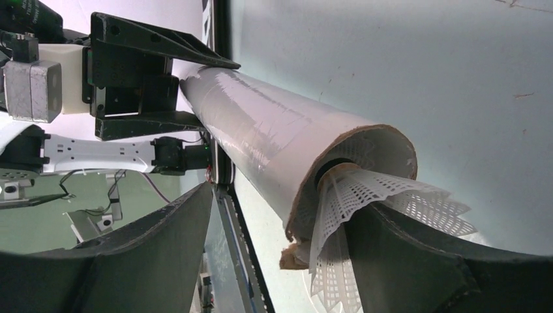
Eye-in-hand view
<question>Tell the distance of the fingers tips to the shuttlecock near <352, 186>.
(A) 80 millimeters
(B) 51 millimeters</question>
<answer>B</answer>
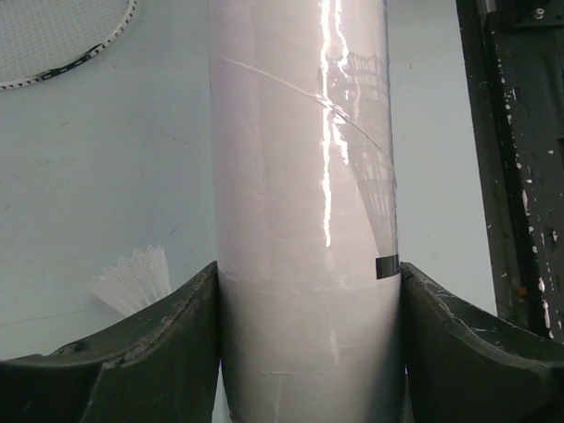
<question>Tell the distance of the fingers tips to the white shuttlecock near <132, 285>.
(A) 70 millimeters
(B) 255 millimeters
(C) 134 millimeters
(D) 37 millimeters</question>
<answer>B</answer>
